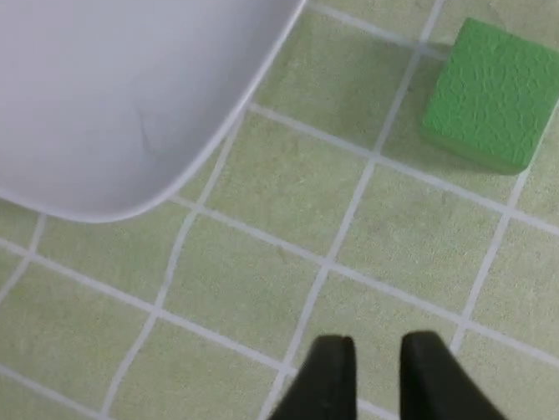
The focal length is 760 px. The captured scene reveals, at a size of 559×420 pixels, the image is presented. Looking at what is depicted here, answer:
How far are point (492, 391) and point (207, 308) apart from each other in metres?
0.100

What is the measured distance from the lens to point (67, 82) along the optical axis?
0.893ft

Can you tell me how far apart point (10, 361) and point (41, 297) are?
0.97 inches

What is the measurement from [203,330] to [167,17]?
0.109 m

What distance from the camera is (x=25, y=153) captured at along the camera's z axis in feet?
0.882

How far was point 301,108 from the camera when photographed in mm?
262

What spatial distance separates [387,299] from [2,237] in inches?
5.41

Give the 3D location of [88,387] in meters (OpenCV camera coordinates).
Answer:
(-0.065, 0.061, 0.269)

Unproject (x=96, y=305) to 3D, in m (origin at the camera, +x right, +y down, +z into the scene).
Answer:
(-0.063, 0.033, 0.271)

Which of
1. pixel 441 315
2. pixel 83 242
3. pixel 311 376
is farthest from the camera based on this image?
pixel 83 242

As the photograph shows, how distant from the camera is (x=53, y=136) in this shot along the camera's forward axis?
0.887 feet

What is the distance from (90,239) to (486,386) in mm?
144

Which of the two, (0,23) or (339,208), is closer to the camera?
(339,208)

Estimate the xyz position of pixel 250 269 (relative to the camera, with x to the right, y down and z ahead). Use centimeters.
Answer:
(-1.0, 2.1, 26.2)

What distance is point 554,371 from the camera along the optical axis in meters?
0.243

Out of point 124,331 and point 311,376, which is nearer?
point 311,376

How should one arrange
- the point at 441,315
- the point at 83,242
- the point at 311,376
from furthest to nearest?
the point at 83,242, the point at 441,315, the point at 311,376

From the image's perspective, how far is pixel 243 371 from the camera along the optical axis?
0.855 feet

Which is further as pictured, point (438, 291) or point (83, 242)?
point (83, 242)

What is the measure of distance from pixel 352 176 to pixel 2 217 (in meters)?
0.125

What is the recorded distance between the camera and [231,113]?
0.795 feet

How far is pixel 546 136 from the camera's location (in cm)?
24.7

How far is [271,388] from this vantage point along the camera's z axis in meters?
0.259
